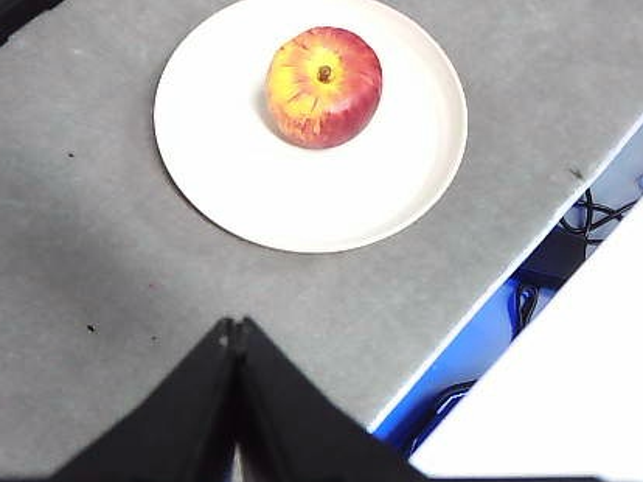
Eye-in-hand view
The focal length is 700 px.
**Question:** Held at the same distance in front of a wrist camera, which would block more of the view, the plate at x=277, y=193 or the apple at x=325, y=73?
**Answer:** the plate

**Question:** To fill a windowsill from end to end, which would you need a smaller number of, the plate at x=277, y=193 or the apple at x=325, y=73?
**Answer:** the plate

